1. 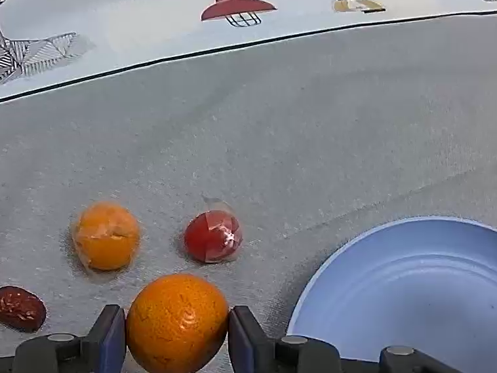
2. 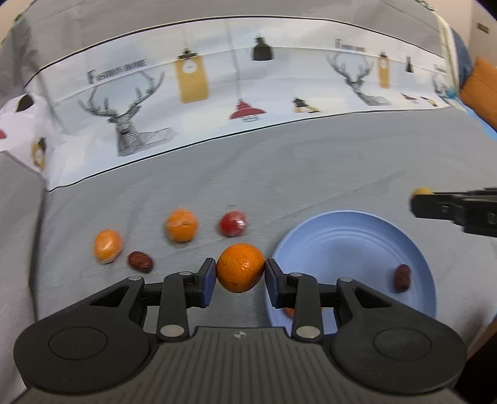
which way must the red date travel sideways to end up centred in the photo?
left

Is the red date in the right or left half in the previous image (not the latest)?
left

